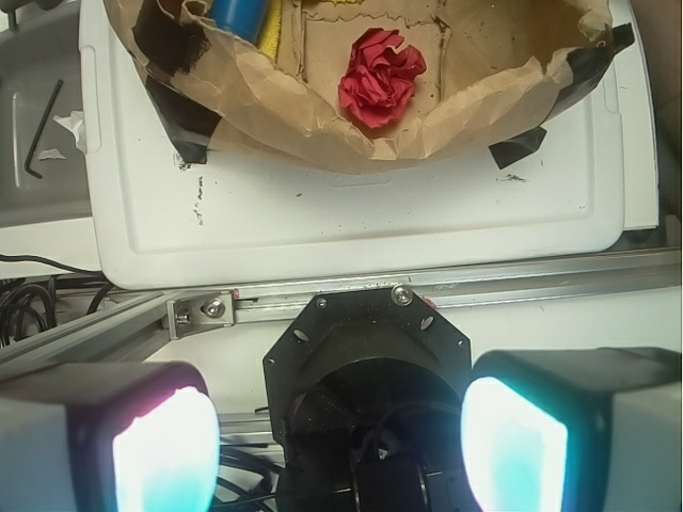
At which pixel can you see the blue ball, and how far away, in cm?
No blue ball in view.
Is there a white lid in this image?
Yep.
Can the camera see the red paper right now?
Yep.
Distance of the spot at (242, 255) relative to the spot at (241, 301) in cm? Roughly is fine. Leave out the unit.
3
